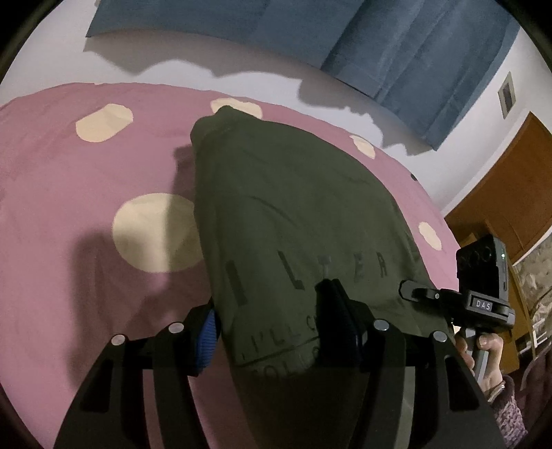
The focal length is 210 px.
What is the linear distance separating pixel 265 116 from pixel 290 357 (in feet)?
1.388

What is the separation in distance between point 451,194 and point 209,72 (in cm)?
211.2

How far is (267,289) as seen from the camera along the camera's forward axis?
0.095 m

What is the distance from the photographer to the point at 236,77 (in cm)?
51.1

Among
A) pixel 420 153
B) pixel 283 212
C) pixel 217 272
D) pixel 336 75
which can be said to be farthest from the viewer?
pixel 420 153

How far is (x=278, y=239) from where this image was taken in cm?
11.4

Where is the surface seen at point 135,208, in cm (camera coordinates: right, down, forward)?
(-14.7, -2.4, 18.3)

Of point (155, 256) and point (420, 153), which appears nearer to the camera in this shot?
point (155, 256)

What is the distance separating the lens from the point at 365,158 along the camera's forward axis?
0.496m

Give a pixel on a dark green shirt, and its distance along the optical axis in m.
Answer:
(297,221), 0.128 m

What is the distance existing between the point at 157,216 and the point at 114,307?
0.332ft

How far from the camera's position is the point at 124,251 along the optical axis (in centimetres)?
15.5

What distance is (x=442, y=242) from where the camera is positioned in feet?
1.567

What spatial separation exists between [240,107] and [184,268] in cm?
33.6

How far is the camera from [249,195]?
12.7 cm

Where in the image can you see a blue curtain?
(397, 45)

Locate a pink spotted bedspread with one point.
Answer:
(69, 193)

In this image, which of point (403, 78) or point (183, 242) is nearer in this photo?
point (183, 242)

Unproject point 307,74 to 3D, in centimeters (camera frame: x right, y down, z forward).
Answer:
(9.6, -50.7, 54.9)

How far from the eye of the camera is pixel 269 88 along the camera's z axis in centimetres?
56.7
